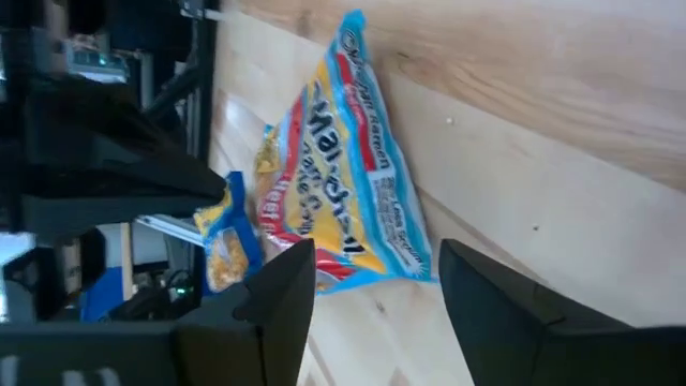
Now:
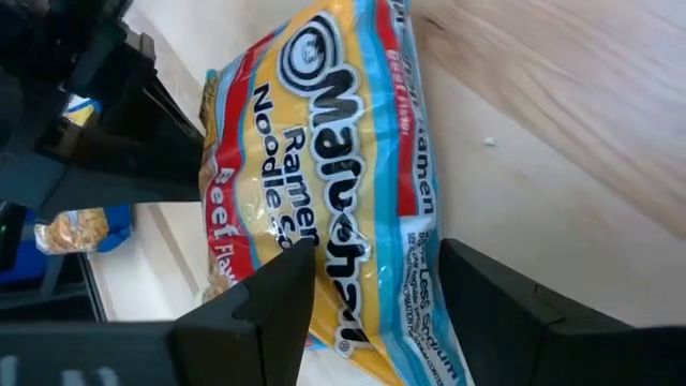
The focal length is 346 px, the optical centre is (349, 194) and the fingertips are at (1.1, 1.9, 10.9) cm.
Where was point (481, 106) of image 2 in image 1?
[439, 98]
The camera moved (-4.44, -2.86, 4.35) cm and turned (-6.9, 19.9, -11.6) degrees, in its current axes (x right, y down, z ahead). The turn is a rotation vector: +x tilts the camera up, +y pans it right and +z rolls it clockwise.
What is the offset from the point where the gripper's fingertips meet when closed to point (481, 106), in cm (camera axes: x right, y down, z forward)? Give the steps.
In image 1: (439, 98)
Lens distortion: small
Without the rotation = (439, 98) rotated by (6.9, -19.9, 11.6) degrees = (340, 64)
Shift in x = 340 - 481 = -141 px
Pixels from centre = 340 - 349 = -9 px
Depth = (focal length × move right - pixels from centre × move ahead) / shift = (346 × (-4.44) - (-9) × 4.35) / (-141) = (-1536.24 - (-39.15)) / (-141) = -1497.09 / (-141) = 10.6 cm
Right of the camera = (x - centre x) × depth / focal length = (481 - 349) × 10.6 / 346 = 4.0 cm
Down from the camera = (y - centre y) × depth / focal length = (106 - 194) × 10.6 / 346 = -2.7 cm
Offset = (right, down, depth) - fingertips = (4.0, -2.7, 10.6) - (1.1, 1.9, 10.9) = (2.9, -4.6, -0.3) cm
Would the fingertips close on that exact spot? no
